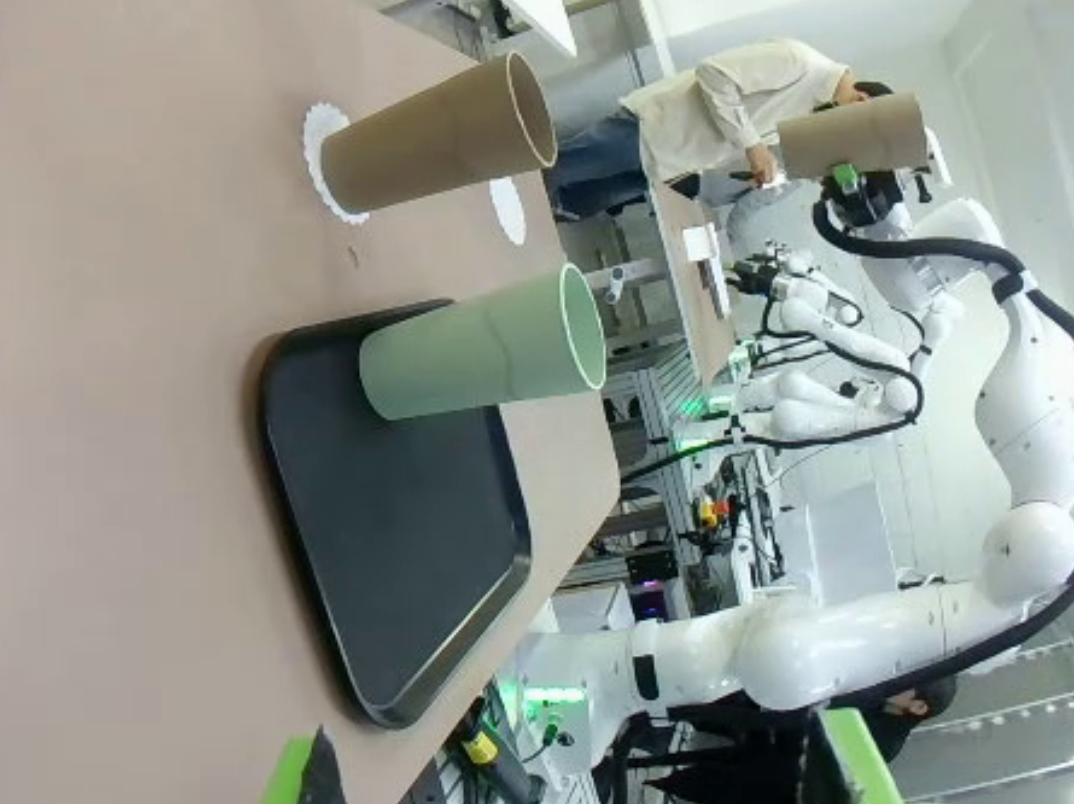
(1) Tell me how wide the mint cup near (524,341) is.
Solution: Close to 2.8 in.
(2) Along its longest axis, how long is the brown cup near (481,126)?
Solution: 6.7 in end to end.
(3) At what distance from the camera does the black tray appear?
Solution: Approximately 24.7 in.
